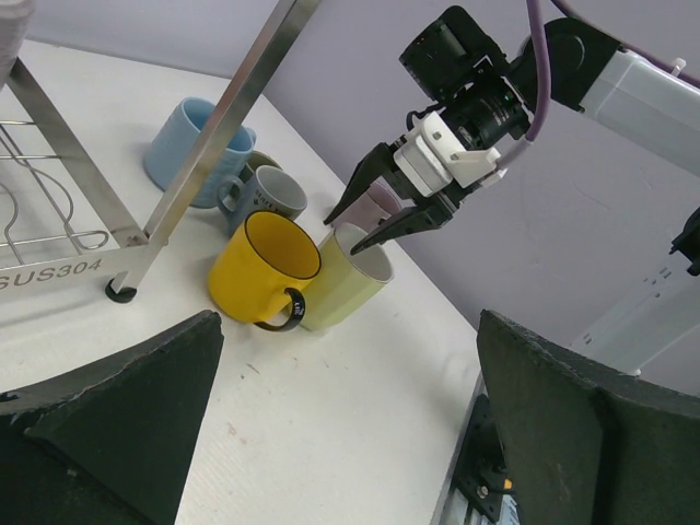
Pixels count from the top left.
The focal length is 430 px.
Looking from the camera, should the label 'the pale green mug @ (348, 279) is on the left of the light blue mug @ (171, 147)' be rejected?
yes

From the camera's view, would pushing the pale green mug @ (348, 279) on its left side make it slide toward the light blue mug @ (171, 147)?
no

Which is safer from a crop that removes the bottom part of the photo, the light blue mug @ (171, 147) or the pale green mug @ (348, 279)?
the light blue mug

